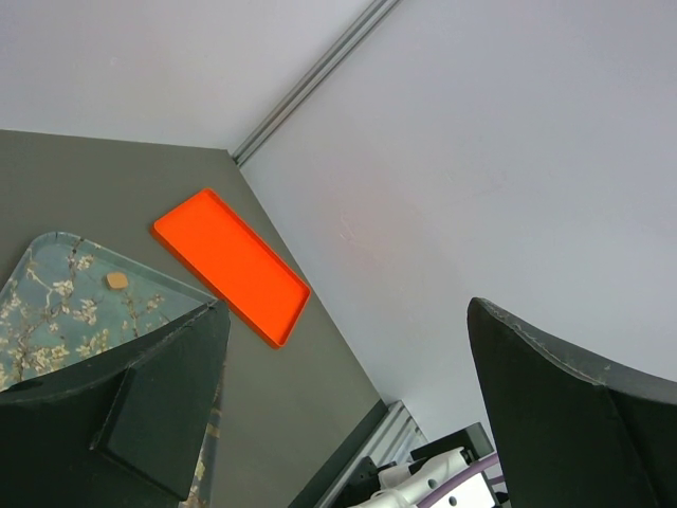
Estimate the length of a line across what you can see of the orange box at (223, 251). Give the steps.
Real size ≈ 32.8 cm
Edge pixels: (176, 207), (296, 320)
Size in pixels = sqrt((296 - 176)^2 + (320 - 207)^2) = 165 px
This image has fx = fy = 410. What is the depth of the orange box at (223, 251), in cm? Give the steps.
Depth = focal length * real size / size in pixels = 410 * 32.8 / 165 = 81.5 cm
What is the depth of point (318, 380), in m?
0.822
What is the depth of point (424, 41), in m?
0.834
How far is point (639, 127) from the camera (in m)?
0.692
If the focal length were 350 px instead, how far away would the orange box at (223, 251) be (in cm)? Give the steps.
Depth = focal length * real size / size in pixels = 350 * 32.8 / 165 = 69.6 cm
